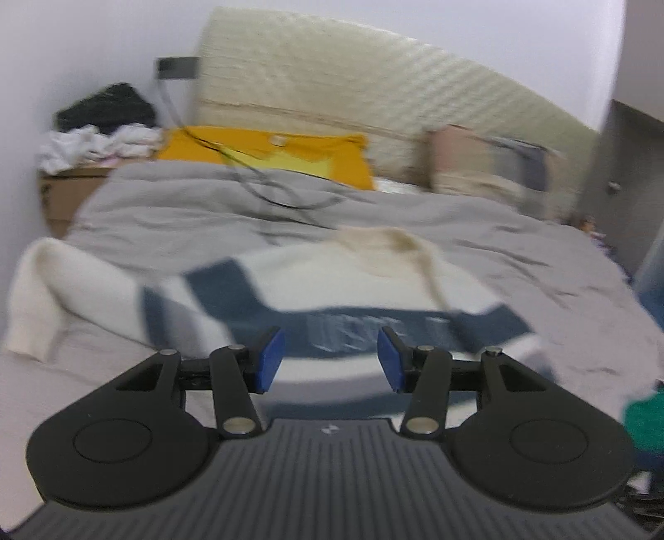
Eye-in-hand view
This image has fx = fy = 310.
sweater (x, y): [316, 283]
